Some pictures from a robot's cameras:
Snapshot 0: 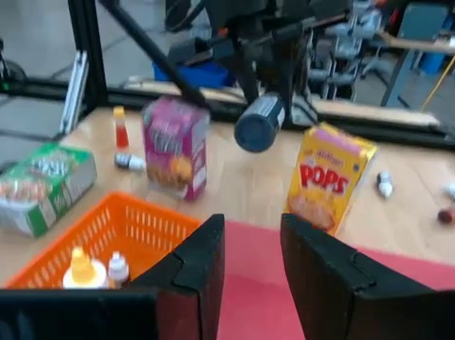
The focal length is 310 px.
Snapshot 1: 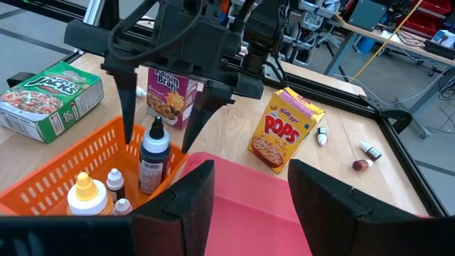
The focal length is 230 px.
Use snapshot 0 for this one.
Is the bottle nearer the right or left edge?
left

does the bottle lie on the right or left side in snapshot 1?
left

